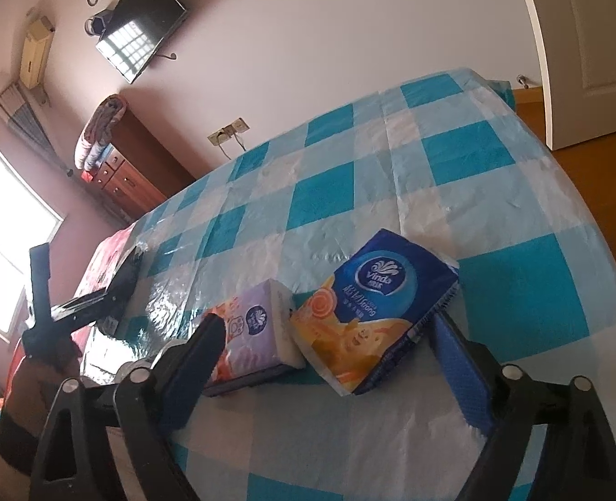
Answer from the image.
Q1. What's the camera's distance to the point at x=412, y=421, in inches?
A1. 3.7

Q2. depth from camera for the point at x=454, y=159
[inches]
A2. 6.3

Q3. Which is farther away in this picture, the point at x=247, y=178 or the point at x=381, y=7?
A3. point at x=381, y=7

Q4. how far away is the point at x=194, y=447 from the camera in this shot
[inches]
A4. 5.5

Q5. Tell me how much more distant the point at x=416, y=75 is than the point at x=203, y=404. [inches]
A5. 33.4

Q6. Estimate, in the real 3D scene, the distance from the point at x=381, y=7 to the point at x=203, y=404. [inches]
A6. 50.7

